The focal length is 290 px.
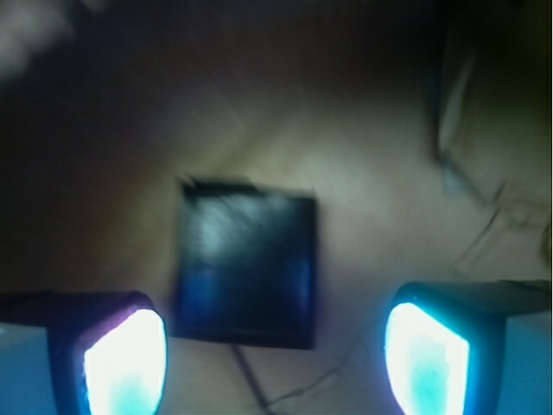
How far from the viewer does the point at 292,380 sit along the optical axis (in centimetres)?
9.4

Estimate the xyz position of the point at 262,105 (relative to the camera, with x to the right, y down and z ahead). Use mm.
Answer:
(0, -39, 103)

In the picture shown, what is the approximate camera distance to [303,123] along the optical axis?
3.99 inches

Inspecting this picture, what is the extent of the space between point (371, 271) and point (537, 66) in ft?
0.295

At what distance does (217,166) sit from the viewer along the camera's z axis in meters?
0.105

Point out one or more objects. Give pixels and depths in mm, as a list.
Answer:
- black box (246, 264): 94 mm

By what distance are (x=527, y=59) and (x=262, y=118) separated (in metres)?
0.093

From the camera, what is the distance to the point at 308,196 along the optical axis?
0.309 ft

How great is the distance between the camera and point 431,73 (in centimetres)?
9.4

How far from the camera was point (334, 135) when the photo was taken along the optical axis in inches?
3.93

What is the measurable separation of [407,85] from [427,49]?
0.046 feet

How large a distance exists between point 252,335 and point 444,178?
8.2 cm

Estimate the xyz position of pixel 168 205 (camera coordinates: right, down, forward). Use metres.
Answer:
(-0.035, -0.002, 0.106)

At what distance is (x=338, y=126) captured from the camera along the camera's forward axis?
3.93 inches

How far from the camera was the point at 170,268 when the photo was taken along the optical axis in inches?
4.08
